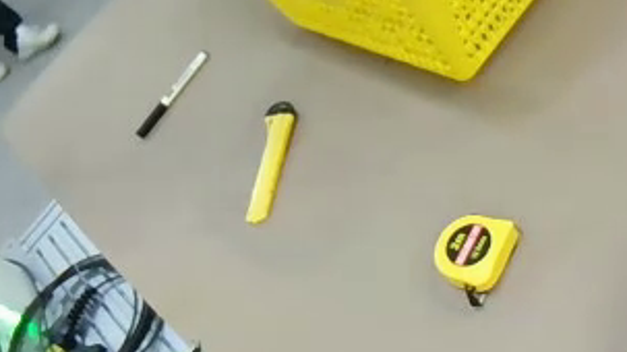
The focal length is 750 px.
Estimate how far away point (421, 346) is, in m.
0.61
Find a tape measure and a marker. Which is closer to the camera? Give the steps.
Tape measure: at (472, 255), depth ≈ 58.1 cm
Marker: at (168, 100), depth ≈ 100.4 cm
Depths: 58.1 < 100.4
Closer to the camera: tape measure
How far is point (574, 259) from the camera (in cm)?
58.4
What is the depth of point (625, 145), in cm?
62.3
